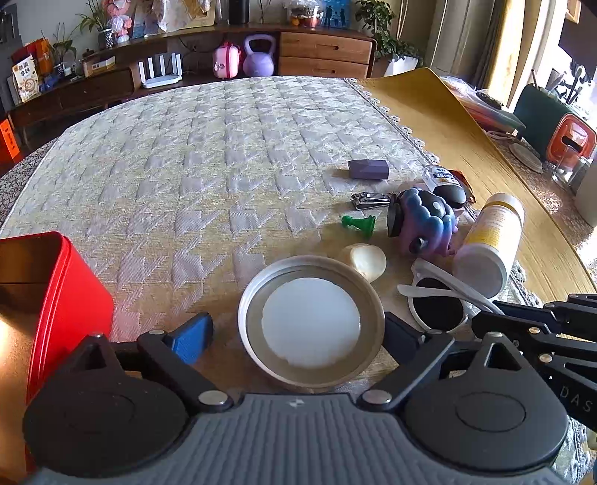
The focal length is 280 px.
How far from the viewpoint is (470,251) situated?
161mm

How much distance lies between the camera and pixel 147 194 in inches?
8.79

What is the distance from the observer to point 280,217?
21.5 centimetres

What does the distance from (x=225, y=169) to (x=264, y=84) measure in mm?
258

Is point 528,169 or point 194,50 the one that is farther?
point 194,50

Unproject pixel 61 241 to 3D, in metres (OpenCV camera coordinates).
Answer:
(-0.121, -0.004, 0.108)

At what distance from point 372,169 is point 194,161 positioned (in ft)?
0.565

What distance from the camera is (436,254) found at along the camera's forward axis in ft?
0.575

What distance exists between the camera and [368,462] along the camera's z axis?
41 millimetres

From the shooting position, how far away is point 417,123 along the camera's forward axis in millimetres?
369

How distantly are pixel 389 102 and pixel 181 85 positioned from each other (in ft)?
4.515

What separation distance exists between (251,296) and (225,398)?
8.2 centimetres

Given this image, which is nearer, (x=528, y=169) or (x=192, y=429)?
(x=192, y=429)

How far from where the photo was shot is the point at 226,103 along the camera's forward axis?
1.154ft

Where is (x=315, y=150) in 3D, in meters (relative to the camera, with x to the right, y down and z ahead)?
(0.022, -0.104, 0.282)

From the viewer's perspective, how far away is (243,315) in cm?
13.2

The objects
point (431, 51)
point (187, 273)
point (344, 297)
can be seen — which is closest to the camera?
point (344, 297)

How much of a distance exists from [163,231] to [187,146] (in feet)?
0.410

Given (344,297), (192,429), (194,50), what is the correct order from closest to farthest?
(192,429), (344,297), (194,50)

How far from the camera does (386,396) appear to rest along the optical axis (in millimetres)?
60

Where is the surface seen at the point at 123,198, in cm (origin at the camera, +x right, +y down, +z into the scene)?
(-15.7, -4.6, 21.8)

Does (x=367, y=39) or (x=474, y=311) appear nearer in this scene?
(x=474, y=311)

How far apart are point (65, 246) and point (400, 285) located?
0.202 m
